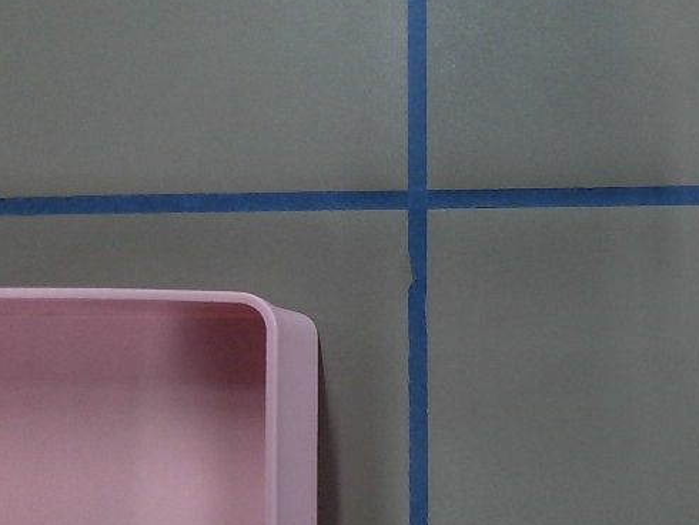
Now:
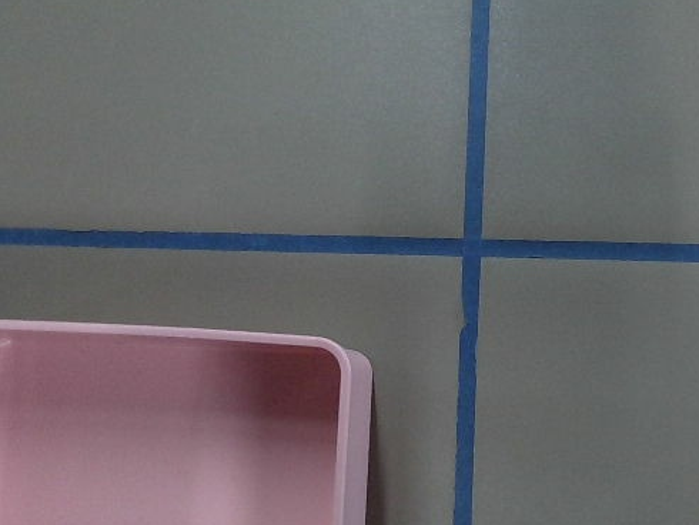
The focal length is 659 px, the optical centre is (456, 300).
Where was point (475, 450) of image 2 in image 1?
[429, 411]
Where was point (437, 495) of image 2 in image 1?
[391, 460]
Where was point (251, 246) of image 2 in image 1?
[184, 207]
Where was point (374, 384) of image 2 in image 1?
[320, 347]
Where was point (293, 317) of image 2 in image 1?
[232, 280]
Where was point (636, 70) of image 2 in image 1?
[584, 4]
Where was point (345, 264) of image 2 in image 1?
[285, 222]
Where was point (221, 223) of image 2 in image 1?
[152, 184]
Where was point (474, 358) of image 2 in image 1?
[424, 316]
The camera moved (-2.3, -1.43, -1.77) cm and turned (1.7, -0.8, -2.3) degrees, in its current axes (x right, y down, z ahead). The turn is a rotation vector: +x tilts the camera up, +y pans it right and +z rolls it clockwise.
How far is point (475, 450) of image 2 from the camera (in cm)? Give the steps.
In image 1: (429, 411)
Lens distortion: small
Without the rotation = (429, 411) rotated by (-1.7, 0.8, 2.3) degrees = (433, 430)
Shift in x = 433 - 475 = -42 px
Pixels from centre = 433 - 456 = -23 px
Depth = (focal length · move right - pixels from centre · move ahead) / shift = (659 · (-2.3) - (-23) · (-1.77)) / (-42) = (-1515.7 - 40.71) / (-42) = -1556.41 / (-42) = 37.1 cm
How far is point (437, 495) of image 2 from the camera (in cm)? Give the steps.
In image 1: (391, 460)
Lens distortion: small
Without the rotation = (391, 460) rotated by (-1.7, 0.8, 2.3) degrees = (393, 478)
Shift in x = 393 - 437 = -44 px
Pixels from centre = 393 - 456 = -63 px
Depth = (focal length · move right - pixels from centre · move ahead) / shift = (659 · (-2.3) - (-63) · (-1.77)) / (-44) = (-1515.7 - 111.51) / (-44) = -1627.21 / (-44) = 37.0 cm
